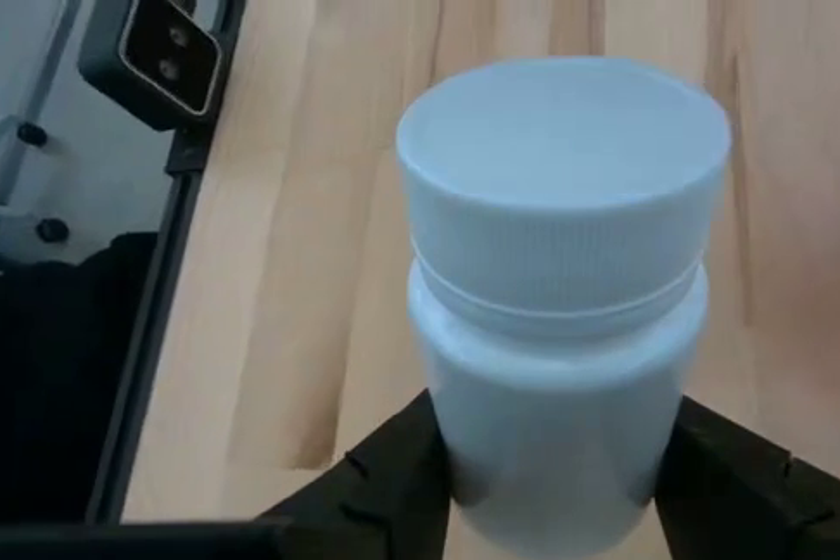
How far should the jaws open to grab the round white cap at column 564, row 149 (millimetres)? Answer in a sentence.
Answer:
The round white cap at column 564, row 149 is roughly 32 millimetres across.
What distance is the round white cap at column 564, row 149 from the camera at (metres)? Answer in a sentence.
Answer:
The round white cap at column 564, row 149 has a depth from the camera of 0.056 metres.
